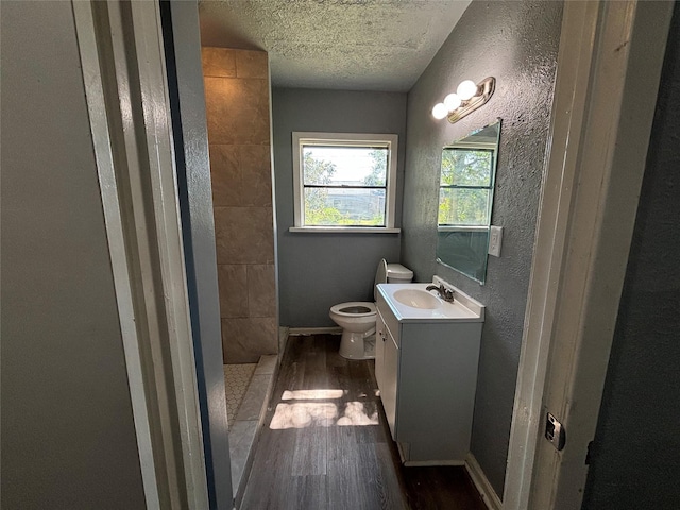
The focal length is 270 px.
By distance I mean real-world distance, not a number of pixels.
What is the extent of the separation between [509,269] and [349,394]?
4.83 feet

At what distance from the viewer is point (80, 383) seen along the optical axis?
440 mm

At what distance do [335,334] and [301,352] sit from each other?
47cm

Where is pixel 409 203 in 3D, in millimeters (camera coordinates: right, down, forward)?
(656, -486, 2566)

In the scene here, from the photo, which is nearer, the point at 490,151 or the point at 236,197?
the point at 490,151

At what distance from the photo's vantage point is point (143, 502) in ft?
1.65

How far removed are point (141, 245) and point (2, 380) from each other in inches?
10.4

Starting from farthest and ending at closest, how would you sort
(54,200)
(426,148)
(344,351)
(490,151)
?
(344,351)
(426,148)
(490,151)
(54,200)

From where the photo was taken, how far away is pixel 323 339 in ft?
9.46

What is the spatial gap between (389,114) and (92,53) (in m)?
2.65

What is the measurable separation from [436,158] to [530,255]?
1.15 m

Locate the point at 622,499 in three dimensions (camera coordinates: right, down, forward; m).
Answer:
(0.54, 0.47, 0.52)

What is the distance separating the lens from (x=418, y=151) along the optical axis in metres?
2.34

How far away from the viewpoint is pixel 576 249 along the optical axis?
43 cm

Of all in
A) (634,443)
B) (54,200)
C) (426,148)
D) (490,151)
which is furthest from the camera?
(426,148)

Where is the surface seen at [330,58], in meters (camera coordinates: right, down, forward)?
(-0.07, -1.48, 2.05)

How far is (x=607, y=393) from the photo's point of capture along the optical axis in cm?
47

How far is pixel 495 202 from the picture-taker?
1.29 meters

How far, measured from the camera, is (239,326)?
2.33 m

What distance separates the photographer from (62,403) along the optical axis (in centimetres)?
44

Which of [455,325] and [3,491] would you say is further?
[455,325]

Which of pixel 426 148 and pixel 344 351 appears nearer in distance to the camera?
pixel 426 148

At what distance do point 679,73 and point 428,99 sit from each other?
193cm
